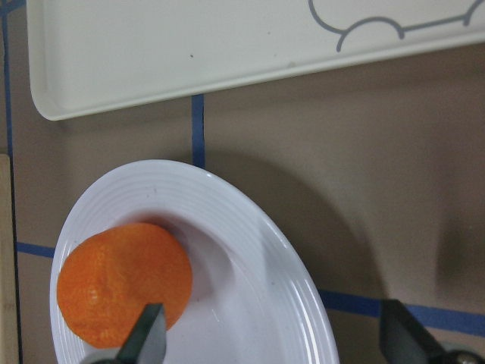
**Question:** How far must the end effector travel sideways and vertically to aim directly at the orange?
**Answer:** 7.1 cm to the left, 1.3 cm up.

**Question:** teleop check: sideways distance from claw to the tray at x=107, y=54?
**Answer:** 11.6 cm to the left.

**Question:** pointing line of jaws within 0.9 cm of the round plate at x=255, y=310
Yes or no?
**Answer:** No.

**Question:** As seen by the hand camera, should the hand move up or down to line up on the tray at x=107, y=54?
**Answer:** Up.

